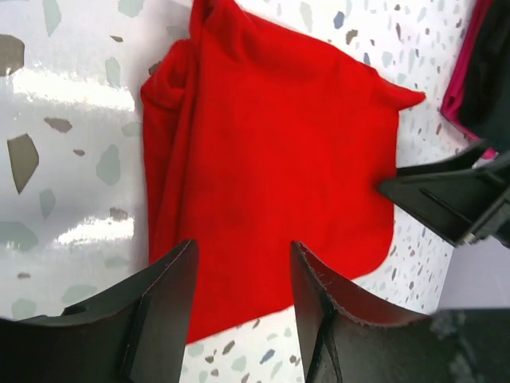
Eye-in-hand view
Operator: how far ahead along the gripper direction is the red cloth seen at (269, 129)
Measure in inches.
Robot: 3.3in
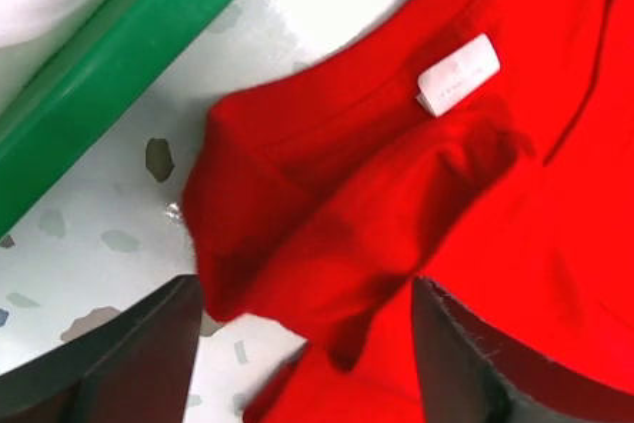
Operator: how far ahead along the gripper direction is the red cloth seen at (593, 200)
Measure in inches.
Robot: 2.7in
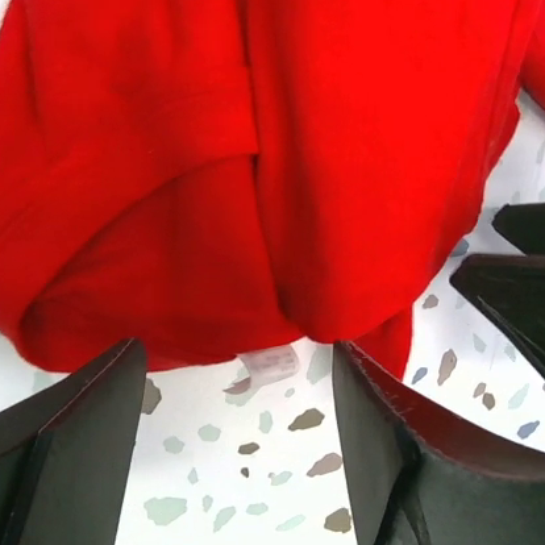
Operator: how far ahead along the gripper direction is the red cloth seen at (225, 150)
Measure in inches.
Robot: 1.9in
